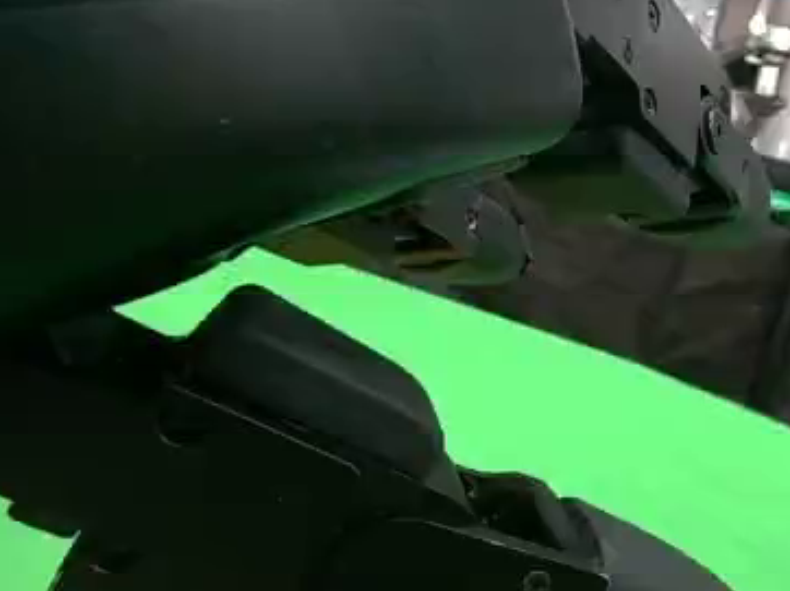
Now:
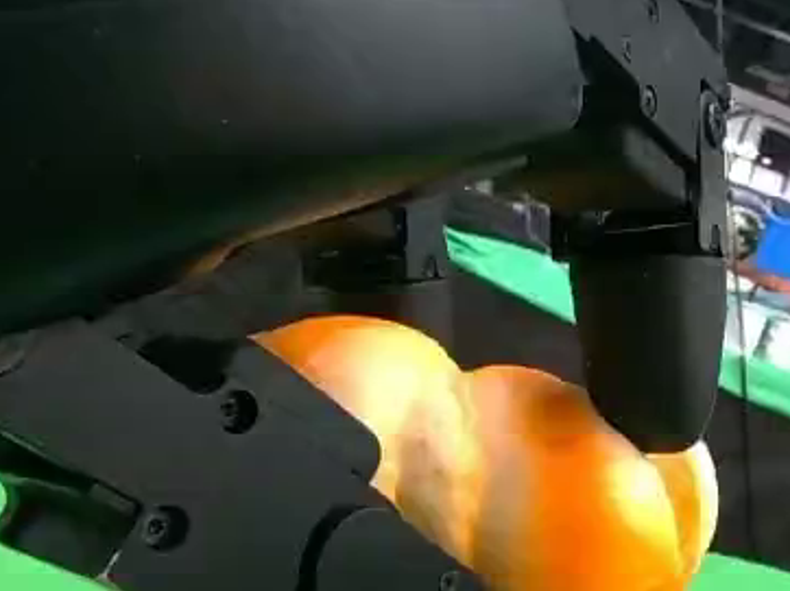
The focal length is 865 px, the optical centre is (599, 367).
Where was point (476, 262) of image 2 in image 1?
out of view
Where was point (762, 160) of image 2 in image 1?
out of view
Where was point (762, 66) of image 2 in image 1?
out of view
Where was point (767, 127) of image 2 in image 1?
out of view
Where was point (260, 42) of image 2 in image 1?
on the gripper
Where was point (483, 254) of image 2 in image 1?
out of view
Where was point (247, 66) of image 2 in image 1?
on the gripper
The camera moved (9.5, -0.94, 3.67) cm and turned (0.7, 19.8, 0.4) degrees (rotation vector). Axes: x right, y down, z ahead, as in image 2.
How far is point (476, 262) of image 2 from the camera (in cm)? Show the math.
Same point in image 1: out of view, so can't triangulate
Depth: about 101.5 cm
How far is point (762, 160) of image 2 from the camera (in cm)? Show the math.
Same point in image 1: out of view, so can't triangulate
Depth: about 643.8 cm
